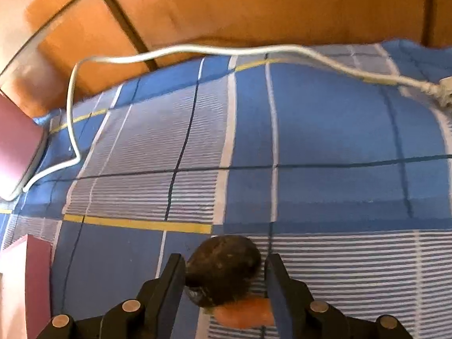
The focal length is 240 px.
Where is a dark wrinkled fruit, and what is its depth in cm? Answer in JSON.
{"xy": [221, 269], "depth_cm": 11.4}
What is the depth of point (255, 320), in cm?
11.6
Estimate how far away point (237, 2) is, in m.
0.211
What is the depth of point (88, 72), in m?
0.315
